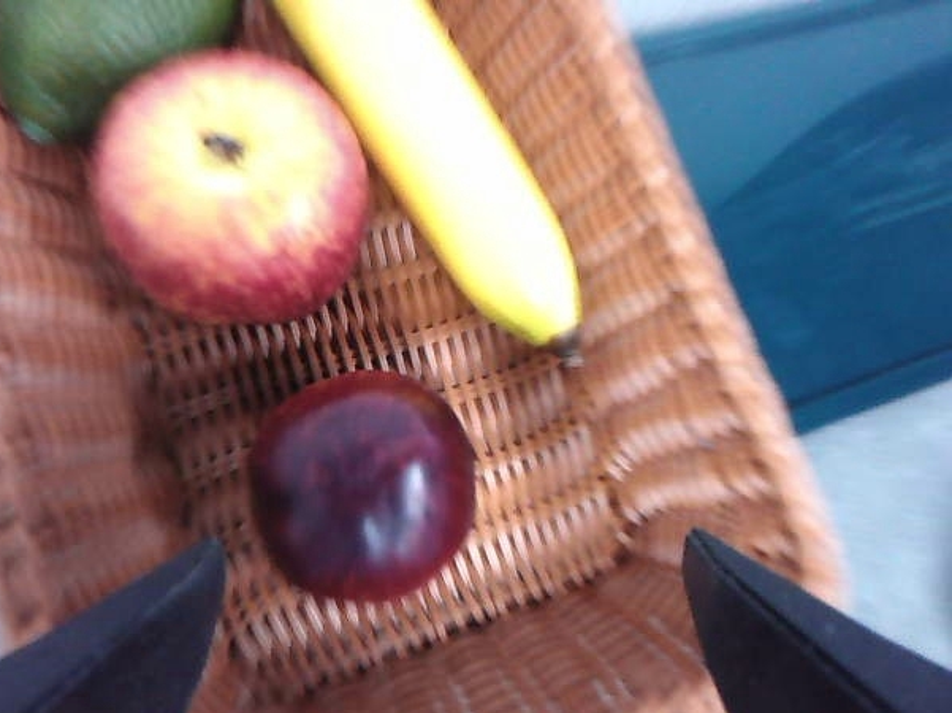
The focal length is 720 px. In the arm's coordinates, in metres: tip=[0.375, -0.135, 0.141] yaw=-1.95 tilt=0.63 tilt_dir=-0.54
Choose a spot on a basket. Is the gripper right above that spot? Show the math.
Basket: at (637, 430)
Where the gripper would land: (438, 559)
Gap right in the picture ≈ 0.065 m
Gap up in the picture ≈ 0.040 m
Picture right, in the arm's axes = (cos(yaw), sin(yaw)) = (cos(-1.95), sin(-1.95)) = (-0.370, -0.929)
Picture up, in the arm's axes = (-sin(yaw), cos(yaw)) = (0.929, -0.370)
Move = gap right × picture right + gap up × picture up = 0.065 × (-0.370, -0.929) + 0.040 × (0.929, -0.370) = (0.013, -0.075) m
New position = tip + move = (0.375, -0.135) + (0.013, -0.075) = (0.388, -0.210) m
Length of the move = √(0.013² + (-0.075)²) = 0.076 m
Lined up (within 0.02 m)? 0.076 ≥ 0.02, so no
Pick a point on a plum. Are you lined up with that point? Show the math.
Plum: at (361, 484)
Where the gripper would land: (438, 559)
Gap right in the picture ≈ -0.019 m
Gap up in the picture ≈ 0.017 m
Picture right, in the arm's axes = (cos(yaw), sin(yaw)) = (cos(-1.95), sin(-1.95)) = (-0.370, -0.929)
Picture up, in the arm's axes = (-sin(yaw), cos(yaw)) = (0.929, -0.370)
Move = gap right × picture right + gap up × picture up = -0.019 × (-0.370, -0.929) + 0.017 × (0.929, -0.370) = (0.023, 0.011) m
New position = tip + move = (0.375, -0.135) + (0.023, 0.011) = (0.398, -0.124) m
Length of the move = √(0.023² + 0.011²) = 0.025 m
Lined up (within 0.02 m)? 0.025 ≥ 0.02, so no
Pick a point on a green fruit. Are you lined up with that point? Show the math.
Green fruit: at (89, 49)
Where the gripper would land: (438, 559)
Gap right in the picture ≈ -0.092 m
Gap up in the picture ≈ 0.130 m
Picture right, in the arm's axes = (cos(yaw), sin(yaw)) = (cos(-1.95), sin(-1.95)) = (-0.370, -0.929)
Picture up, in the arm's axes = (-sin(yaw), cos(yaw)) = (0.929, -0.370)
Move = gap right × picture right + gap up × picture up = -0.092 × (-0.370, -0.929) + 0.130 × (0.929, -0.370) = (0.155, 0.037) m
New position = tip + move = (0.375, -0.135) + (0.155, 0.037) = (0.530, -0.098) m
Length of the move = √(0.155² + 0.037²) = 0.159 m
Lined up (within 0.02 m)? 0.159 ≥ 0.02, so no
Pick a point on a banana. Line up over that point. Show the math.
Banana: at (437, 167)
Where the gripper would land: (438, 559)
Gap right in the picture ≈ 0.000 m
Gap up in the picture ≈ 0.110 m
Picture right, in the arm's axes = (cos(yaw), sin(yaw)) = (cos(-1.95), sin(-1.95)) = (-0.370, -0.929)
Picture up, in the arm's axes = (-sin(yaw), cos(yaw)) = (0.929, -0.370)
Move = gap right × picture right + gap up × picture up = 0.000 × (-0.370, -0.929) + 0.110 × (0.929, -0.370) = (0.102, -0.041) m
New position = tip + move = (0.375, -0.135) + (0.102, -0.041) = (0.477, -0.176) m
Length of the move = √(0.102² + (-0.041)²) = 0.110 m
Already lined up (within 0.02 m)? 0.110 ≥ 0.02, so no
